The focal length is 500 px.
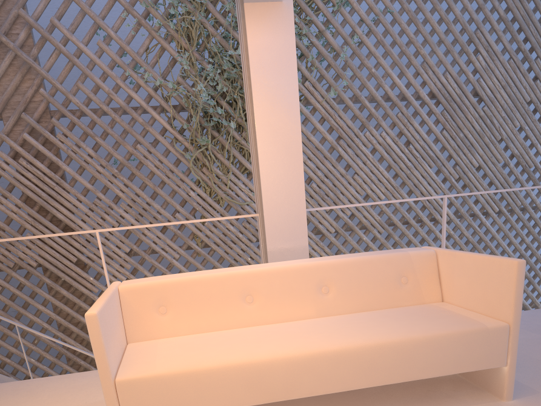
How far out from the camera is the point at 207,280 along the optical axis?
1418 millimetres

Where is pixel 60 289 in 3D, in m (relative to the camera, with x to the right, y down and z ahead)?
(-1.27, 0.49, 3.08)

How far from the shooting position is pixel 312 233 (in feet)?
11.7

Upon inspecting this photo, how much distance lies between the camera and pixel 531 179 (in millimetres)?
4061

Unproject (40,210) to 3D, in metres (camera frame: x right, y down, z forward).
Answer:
(-1.34, 0.05, 3.17)

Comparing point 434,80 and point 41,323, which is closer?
point 41,323

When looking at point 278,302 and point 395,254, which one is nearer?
point 278,302

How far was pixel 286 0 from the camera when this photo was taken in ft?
6.07

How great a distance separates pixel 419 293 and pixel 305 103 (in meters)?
2.29

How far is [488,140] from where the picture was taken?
3.93 metres

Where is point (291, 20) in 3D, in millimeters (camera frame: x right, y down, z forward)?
(66, -508, 1852)

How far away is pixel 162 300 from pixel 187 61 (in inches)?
86.4

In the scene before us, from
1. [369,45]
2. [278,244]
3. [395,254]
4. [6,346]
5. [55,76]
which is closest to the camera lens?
[395,254]

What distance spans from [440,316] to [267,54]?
3.26 feet

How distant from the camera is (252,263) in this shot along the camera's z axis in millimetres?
3422

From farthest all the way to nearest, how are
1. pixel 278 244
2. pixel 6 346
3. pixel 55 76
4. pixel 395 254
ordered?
pixel 55 76 > pixel 6 346 > pixel 278 244 > pixel 395 254

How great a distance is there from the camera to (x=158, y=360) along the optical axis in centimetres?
110

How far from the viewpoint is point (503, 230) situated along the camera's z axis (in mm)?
3988

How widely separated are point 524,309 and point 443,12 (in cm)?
222

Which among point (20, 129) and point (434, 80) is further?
point (434, 80)

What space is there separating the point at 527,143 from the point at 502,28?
0.98 meters

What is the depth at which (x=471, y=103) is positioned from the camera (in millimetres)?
3899

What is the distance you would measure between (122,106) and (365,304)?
2.23m
